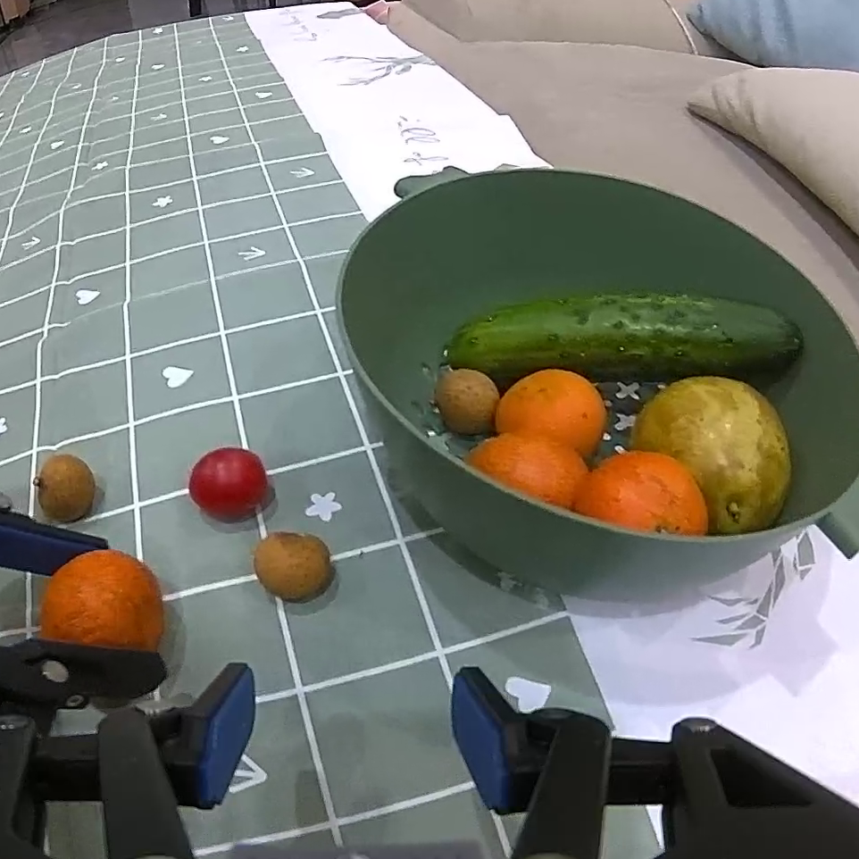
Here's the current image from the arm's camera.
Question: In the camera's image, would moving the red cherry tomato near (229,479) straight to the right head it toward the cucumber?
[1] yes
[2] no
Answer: [1]

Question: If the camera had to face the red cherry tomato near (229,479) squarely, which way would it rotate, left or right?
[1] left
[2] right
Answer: [1]

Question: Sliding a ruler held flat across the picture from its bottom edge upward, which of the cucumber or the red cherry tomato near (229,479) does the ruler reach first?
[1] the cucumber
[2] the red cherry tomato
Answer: [2]

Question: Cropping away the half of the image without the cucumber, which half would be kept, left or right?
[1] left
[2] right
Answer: [2]

